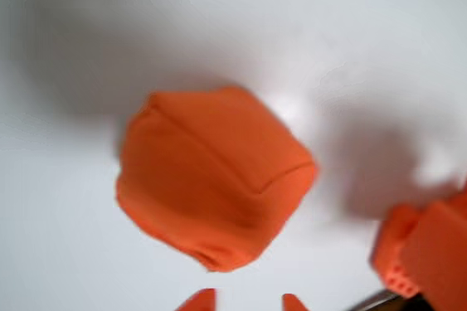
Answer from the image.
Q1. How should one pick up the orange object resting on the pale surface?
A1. Grasp it gently but firmly around its sides, as its soft cover may give under pressure.

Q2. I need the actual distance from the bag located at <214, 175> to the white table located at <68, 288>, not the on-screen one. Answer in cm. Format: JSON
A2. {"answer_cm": 16.1}

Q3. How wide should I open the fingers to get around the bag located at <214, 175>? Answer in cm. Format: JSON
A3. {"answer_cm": 7.3}

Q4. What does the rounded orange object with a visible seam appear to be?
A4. A fabric beanbag

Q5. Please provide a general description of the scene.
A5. A soft, seamed orange object rests on a plain, pale surface, with blurred shadows around it. Orange parts, apparently belonging to the gripper, are visible at the right and bottom edges. The image is somewhat blurred.

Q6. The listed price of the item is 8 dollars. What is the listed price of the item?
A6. 8 dollars

